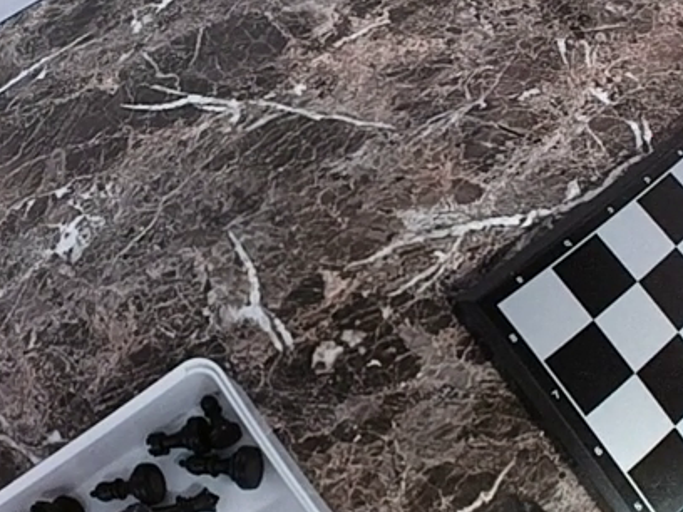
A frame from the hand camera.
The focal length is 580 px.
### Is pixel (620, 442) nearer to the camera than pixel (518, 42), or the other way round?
The nearer one is pixel (620, 442).

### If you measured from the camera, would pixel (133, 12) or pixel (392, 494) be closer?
Pixel (392, 494) is closest.

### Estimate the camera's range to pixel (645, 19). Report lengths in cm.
34.2 centimetres, roughly.

